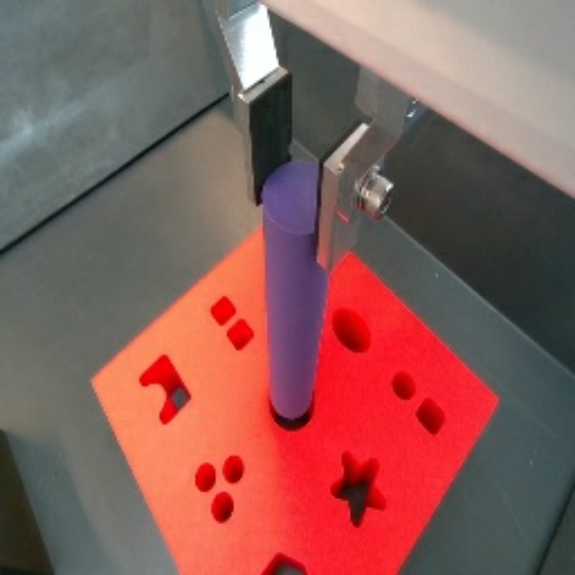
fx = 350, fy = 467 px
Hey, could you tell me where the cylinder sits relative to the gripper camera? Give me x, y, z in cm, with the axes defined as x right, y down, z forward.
0.8, 0.0, 16.0
